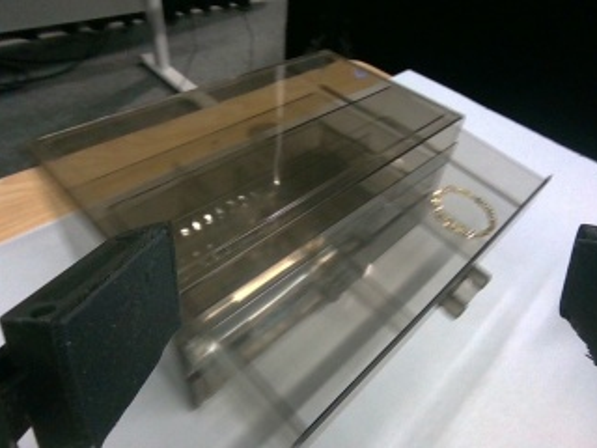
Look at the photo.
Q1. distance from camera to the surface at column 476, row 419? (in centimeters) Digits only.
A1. 23.5

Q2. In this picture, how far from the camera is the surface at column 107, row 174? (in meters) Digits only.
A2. 0.250

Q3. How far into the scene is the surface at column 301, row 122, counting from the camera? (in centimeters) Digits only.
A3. 33.0

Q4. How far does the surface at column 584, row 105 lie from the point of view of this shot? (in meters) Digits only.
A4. 0.778

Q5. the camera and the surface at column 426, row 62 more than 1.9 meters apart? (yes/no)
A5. No

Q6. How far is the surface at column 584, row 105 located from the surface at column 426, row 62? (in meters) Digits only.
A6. 0.473

